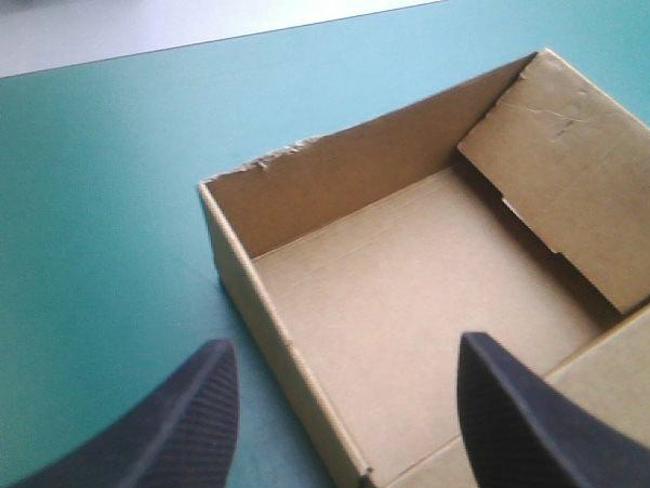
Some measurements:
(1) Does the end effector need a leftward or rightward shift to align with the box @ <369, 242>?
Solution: Right
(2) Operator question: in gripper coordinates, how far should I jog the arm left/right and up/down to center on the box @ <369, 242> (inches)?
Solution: 0.8 in to the right, 3.0 in down
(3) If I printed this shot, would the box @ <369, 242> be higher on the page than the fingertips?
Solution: Yes
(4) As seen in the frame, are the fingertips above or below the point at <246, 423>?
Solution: Above
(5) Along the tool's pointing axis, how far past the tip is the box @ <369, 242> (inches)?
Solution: Approximately 10.6 in
